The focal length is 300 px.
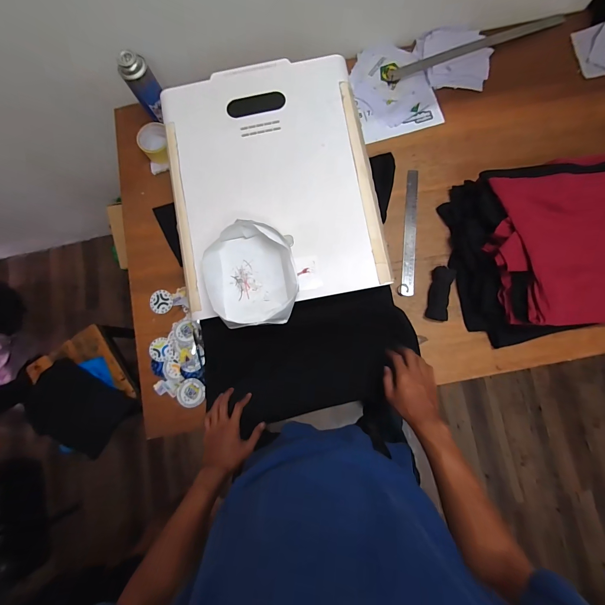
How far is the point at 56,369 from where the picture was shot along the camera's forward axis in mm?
974

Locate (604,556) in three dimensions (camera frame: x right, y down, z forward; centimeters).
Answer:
(133.5, 112.3, 131.4)

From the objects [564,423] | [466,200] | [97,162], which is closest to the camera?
[466,200]

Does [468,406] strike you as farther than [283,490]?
Yes

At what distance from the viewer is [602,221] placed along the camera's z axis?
59.8cm

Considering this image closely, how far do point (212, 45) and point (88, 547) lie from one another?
83.14 inches

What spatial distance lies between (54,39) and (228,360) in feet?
4.949

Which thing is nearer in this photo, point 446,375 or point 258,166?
point 258,166

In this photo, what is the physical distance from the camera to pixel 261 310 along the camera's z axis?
1.834 feet

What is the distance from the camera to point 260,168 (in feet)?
1.996

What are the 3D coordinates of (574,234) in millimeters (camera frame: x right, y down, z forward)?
(555, -138, 606)

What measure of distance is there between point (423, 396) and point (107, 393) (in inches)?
43.00

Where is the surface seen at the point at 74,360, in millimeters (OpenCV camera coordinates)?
(-752, 190, 978)

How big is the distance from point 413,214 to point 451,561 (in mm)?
670

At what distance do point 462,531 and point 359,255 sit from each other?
45.3 centimetres

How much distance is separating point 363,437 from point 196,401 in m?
0.394

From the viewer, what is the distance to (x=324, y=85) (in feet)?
2.040

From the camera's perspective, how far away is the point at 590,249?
605 mm

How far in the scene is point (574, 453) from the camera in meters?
1.371

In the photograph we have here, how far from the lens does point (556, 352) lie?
0.702 metres

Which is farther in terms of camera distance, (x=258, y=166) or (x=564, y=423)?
(x=564, y=423)

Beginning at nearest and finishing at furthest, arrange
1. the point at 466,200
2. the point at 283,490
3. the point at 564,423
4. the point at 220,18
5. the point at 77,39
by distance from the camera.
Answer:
1. the point at 283,490
2. the point at 220,18
3. the point at 466,200
4. the point at 77,39
5. the point at 564,423

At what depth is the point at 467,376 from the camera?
0.685 meters
